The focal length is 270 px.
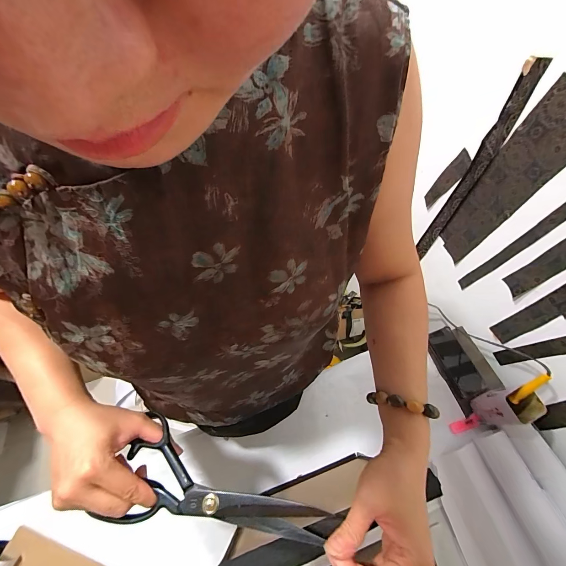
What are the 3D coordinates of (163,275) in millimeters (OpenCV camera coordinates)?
(-82, -5, 185)

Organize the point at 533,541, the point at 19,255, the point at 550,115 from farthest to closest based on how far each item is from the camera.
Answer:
the point at 533,541 → the point at 550,115 → the point at 19,255

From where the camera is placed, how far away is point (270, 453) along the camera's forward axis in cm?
59.6

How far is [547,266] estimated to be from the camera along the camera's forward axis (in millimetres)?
532

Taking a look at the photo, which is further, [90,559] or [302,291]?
[90,559]

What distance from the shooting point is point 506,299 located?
631 millimetres

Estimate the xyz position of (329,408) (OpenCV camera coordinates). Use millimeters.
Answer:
(110, 295, 636)

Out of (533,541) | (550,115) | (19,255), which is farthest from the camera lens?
(533,541)

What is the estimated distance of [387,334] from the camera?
0.337 m

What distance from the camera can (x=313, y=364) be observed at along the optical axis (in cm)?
46.7

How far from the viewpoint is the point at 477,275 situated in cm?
69.2

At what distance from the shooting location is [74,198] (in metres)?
0.153

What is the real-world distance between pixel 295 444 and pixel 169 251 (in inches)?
22.94

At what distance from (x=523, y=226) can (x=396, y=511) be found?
0.598 metres

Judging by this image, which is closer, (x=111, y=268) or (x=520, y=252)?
(x=111, y=268)

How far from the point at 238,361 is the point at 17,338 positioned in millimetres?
265

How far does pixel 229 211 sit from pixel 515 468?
2.563 feet

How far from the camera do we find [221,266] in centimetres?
19.9

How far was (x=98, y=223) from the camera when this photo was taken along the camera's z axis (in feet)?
0.535

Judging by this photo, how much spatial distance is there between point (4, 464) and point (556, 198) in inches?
82.49

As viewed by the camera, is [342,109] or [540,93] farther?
[540,93]

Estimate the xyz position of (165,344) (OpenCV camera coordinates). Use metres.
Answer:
(-0.097, 0.050, 0.225)

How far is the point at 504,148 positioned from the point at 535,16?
20.0 centimetres
